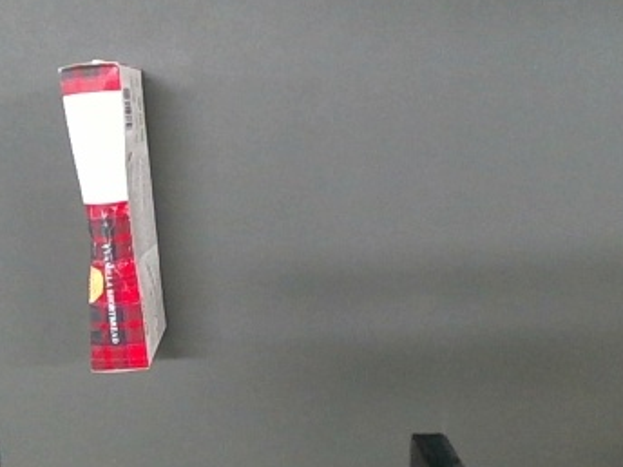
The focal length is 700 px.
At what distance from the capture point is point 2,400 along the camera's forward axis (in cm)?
54.2

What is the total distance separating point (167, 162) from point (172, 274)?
0.284 feet

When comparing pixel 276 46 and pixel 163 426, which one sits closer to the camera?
pixel 276 46

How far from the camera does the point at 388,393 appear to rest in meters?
0.571

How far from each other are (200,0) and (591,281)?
36.4cm

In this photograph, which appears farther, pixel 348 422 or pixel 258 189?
pixel 348 422

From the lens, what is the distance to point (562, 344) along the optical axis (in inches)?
22.48

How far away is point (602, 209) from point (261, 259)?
260 mm

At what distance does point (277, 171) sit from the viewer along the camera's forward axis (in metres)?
0.523

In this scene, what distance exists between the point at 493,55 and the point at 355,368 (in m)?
0.259

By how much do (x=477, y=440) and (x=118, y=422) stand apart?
295mm

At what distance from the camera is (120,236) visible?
17.91 inches

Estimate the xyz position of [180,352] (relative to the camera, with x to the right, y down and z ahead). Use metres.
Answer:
(-0.104, 0.093, 0.549)

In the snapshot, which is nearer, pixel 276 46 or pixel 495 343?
pixel 276 46

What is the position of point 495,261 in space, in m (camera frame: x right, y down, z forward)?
(0.139, 0.021, 0.551)

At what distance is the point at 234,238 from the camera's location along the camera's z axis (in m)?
0.531

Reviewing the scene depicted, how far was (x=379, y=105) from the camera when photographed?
0.520 meters

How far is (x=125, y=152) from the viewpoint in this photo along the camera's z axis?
433 millimetres

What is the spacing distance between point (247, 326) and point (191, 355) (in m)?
0.050

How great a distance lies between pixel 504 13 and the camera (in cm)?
51.3

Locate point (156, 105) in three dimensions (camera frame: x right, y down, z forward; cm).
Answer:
(-11.4, -9.4, 50.5)
